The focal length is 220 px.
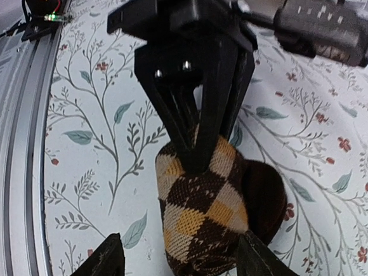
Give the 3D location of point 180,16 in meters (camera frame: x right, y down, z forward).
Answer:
(-0.001, -0.056, 0.088)

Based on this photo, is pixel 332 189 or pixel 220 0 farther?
pixel 332 189

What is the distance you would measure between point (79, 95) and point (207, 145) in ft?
0.519

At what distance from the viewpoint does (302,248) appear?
129 mm

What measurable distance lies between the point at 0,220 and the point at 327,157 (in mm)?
300

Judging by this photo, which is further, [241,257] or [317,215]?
[317,215]

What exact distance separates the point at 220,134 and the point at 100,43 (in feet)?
0.709

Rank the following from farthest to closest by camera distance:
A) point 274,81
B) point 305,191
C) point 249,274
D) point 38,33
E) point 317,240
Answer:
point 38,33
point 274,81
point 305,191
point 317,240
point 249,274

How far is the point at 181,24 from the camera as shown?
0.291ft

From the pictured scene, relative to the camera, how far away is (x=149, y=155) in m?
0.171

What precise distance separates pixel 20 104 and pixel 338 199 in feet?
1.117

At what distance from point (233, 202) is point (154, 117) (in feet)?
0.356

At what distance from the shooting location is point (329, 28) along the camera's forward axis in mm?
74

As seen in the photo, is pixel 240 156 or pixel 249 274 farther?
pixel 240 156

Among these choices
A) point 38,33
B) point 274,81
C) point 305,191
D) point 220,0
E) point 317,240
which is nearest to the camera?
point 220,0

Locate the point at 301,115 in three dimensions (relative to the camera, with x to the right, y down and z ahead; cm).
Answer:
(11.4, -2.1, 18.7)

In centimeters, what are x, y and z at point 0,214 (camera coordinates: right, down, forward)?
(-16.6, 7.2, 13.9)

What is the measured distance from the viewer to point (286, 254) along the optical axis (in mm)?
128

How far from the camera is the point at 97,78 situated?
8.55 inches

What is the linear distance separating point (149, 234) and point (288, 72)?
216mm

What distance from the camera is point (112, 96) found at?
20.3 centimetres

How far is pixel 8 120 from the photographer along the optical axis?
191mm

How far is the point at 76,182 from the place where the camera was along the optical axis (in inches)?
6.24
